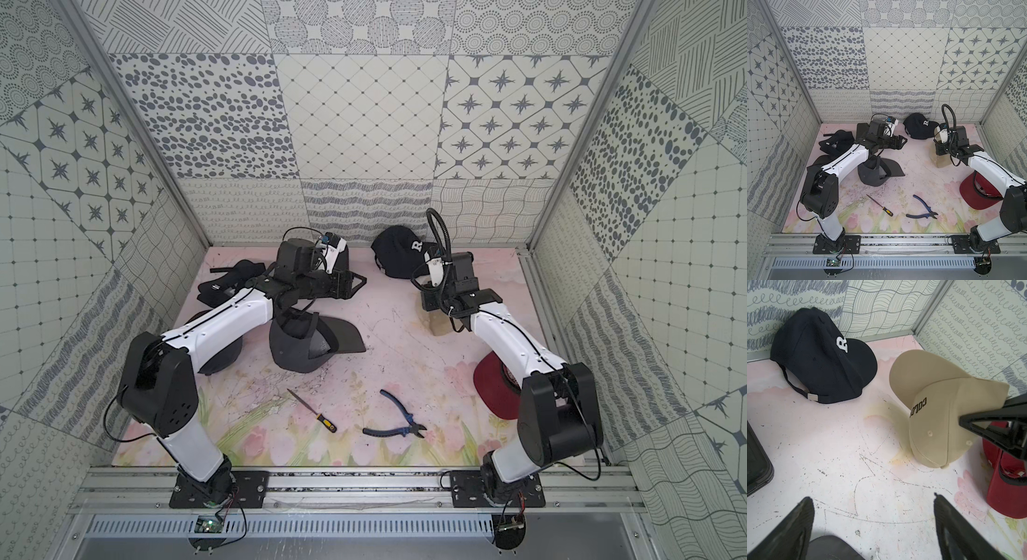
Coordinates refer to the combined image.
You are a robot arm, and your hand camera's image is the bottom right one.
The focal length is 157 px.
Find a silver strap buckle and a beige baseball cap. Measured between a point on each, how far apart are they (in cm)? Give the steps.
Silver strap buckle: at (812, 397), depth ≈ 31.8 cm
Beige baseball cap: at (939, 415), depth ≈ 25.0 cm
Gap in the image plane ≈ 23.1 cm
Depth gap = 31.8 - 25.0 = 6.8 cm
Straight-line distance = sqrt(gap in the image plane^2 + depth gap^2) = sqrt(23.1^2 + 6.8^2) = 24.1 cm
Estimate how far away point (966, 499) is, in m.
0.374
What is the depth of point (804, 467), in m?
0.272
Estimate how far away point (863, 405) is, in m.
0.379
